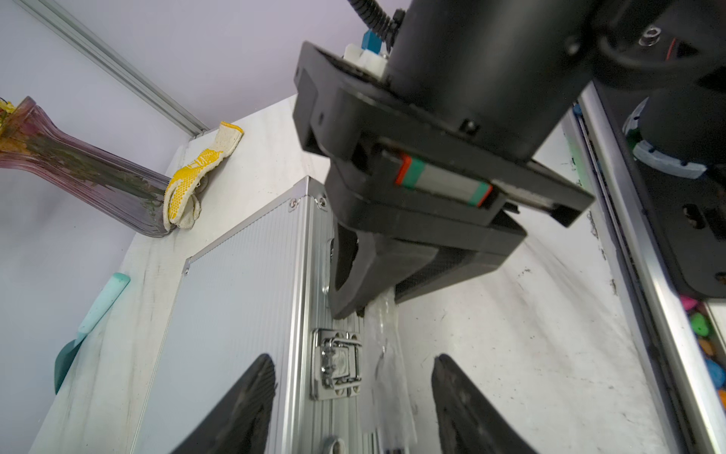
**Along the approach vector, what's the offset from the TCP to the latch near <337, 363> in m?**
0.018 meters

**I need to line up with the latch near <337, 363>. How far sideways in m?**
left 0.010 meters

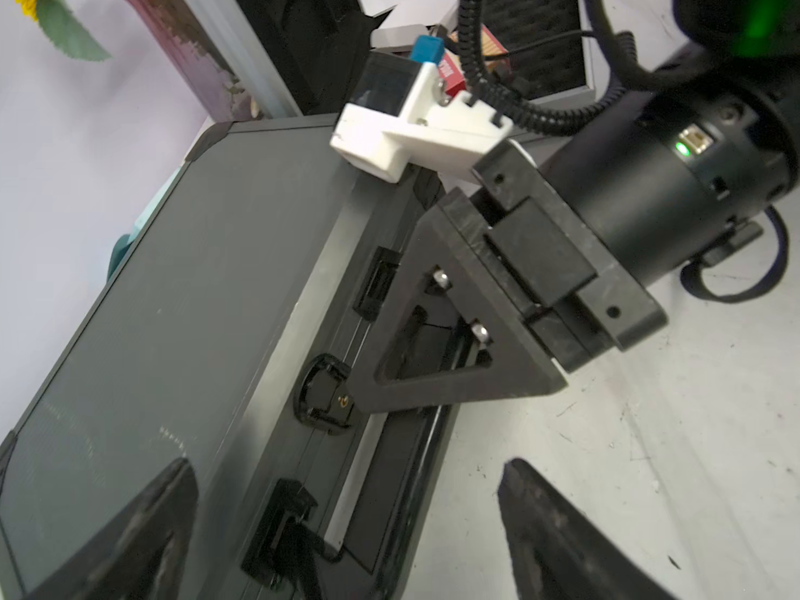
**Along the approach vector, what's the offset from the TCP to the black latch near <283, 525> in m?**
0.043 meters

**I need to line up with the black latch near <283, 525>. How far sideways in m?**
left 0.035 meters

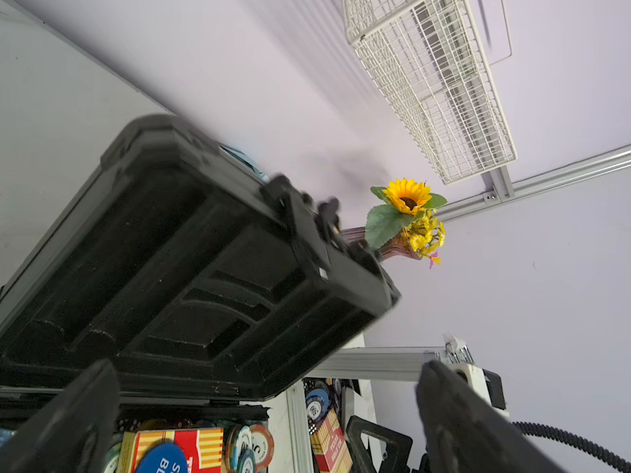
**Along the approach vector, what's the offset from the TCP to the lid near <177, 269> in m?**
0.095 meters

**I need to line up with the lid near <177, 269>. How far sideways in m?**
left 0.058 meters

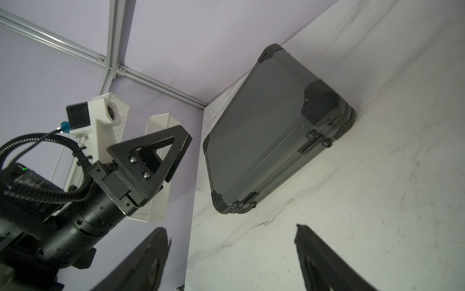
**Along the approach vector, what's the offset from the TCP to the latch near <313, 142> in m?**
0.181 meters

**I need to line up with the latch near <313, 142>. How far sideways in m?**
right 0.137 meters

